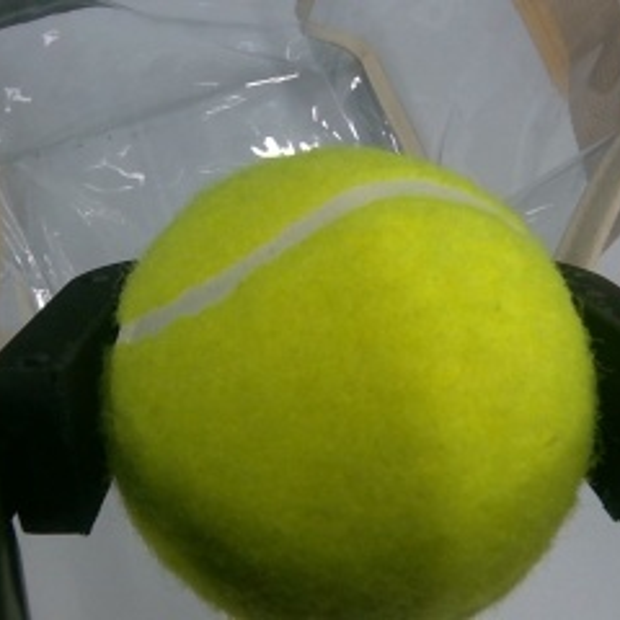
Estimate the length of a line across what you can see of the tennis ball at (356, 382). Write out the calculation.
Real size ≈ 6.7 cm
Opposite edges: (109, 382), (592, 382)
Size in pixels = 592 - 109 = 483 px
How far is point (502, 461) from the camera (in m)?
0.066
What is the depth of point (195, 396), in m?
0.069
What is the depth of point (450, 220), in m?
0.074
